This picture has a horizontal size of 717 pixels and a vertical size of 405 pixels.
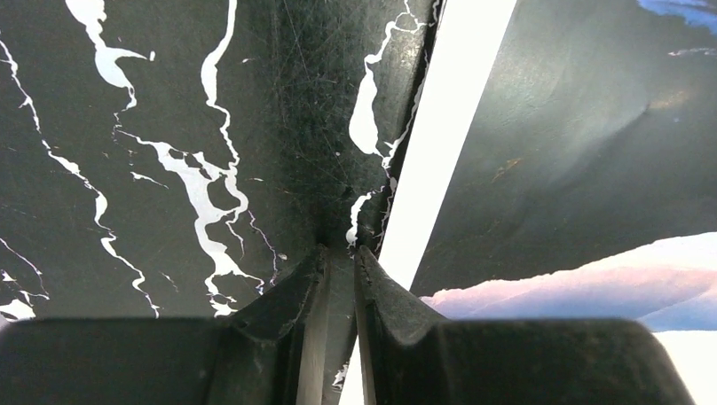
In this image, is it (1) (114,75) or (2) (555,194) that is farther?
(2) (555,194)

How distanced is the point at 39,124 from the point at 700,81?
18.9cm

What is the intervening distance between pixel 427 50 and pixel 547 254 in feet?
0.319

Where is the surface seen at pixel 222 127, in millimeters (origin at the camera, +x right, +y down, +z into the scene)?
(-40, -22, 112)

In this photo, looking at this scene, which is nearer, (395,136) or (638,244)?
(395,136)

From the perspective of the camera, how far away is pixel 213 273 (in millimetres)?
152

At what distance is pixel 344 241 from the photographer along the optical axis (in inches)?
5.73

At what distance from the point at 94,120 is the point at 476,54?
0.354ft

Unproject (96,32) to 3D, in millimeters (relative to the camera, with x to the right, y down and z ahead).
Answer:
(-65, -42, 92)

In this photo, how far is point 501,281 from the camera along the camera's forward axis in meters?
0.162

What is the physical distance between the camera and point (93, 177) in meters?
0.119

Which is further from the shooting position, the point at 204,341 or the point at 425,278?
the point at 425,278

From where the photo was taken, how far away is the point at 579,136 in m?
0.119

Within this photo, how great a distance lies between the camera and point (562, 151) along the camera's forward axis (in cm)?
12.2

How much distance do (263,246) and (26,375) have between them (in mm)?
115

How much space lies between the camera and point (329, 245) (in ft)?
0.480

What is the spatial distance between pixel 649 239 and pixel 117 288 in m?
0.214

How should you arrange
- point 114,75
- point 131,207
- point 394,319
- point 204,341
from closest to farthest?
point 204,341 < point 394,319 < point 114,75 < point 131,207

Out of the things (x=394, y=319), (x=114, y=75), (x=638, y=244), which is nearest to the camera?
(x=394, y=319)

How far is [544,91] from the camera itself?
0.109 meters

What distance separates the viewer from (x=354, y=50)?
101 mm

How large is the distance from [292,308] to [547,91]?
90mm

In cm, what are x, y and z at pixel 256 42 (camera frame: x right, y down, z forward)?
(-2.6, -4.1, 9.7)
